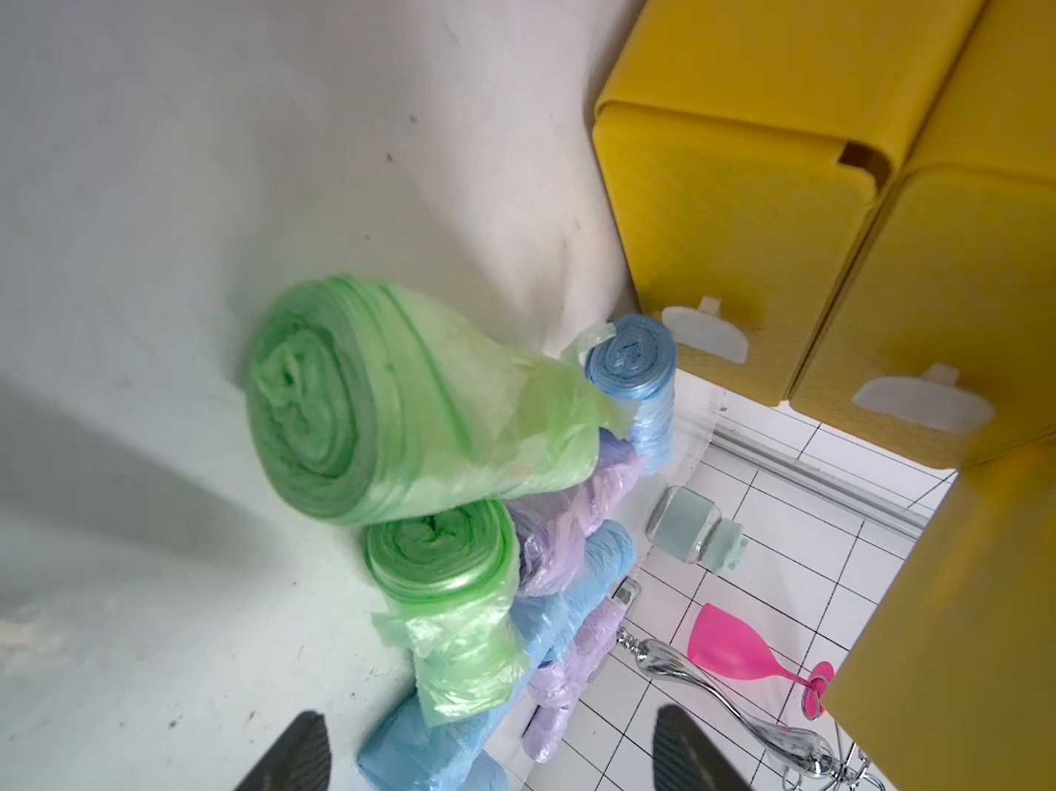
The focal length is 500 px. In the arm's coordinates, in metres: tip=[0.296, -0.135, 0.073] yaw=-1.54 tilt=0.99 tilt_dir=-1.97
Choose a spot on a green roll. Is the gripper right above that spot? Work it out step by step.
Green roll: at (443, 562)
Going straight down, the gripper lands at: (291, 570)
Error right in the image ~ 0.025 m
Error up in the image ~ -0.008 m
Image right, in the arm's axes = (cos(yaw), sin(yaw)) = (cos(-1.54), sin(-1.54)) = (0.031, -1.000)
Image up, in the arm's axes = (-sin(yaw), cos(yaw)) = (1.000, 0.031)
Move = error right * image right + error up * image up = 0.025 * (0.031, -1.000) + (-0.008) * (1.000, 0.031) = (-0.007, -0.025) m
Target = tip + move = (0.296, -0.135) + (-0.007, -0.025) = (0.289, -0.160) m
Distance to move = sqrt((-0.007)**2 + (-0.025)**2) = 0.026 m
Lined up (within 0.02 m)? 0.026 >= 0.02, so no
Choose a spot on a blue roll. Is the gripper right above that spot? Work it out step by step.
Blue roll: at (630, 367)
Going straight down, the gripper lands at: (291, 570)
Error right in the image ~ 0.151 m
Error up in the image ~ -0.033 m (measured parallel to the ground, though from here the point appears above the landing spot)
Image right, in the arm's axes = (cos(yaw), sin(yaw)) = (cos(-1.54), sin(-1.54)) = (0.031, -1.000)
Image up, in the arm's axes = (-sin(yaw), cos(yaw)) = (1.000, 0.031)
Move = error right * image right + error up * image up = 0.151 * (0.031, -1.000) + (-0.033) * (1.000, 0.031) = (-0.028, -0.152) m
Target = tip + move = (0.296, -0.135) + (-0.028, -0.152) = (0.268, -0.287) m
Distance to move = sqrt((-0.028)**2 + (-0.152)**2) = 0.155 m
Lined up (within 0.02 m)? 0.155 >= 0.02, so no
